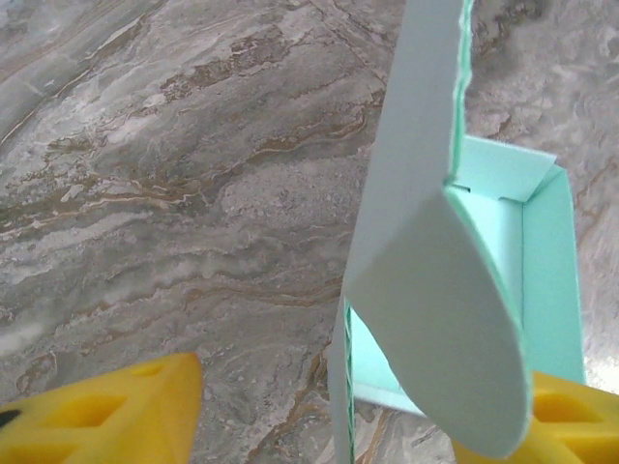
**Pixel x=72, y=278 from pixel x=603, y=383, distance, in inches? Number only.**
11.9

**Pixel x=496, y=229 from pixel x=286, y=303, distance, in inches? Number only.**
5.6

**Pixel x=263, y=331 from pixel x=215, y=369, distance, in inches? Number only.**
1.3

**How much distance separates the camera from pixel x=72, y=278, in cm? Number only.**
22.2

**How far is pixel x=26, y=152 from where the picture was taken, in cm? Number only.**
26.5

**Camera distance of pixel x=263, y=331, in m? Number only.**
0.211

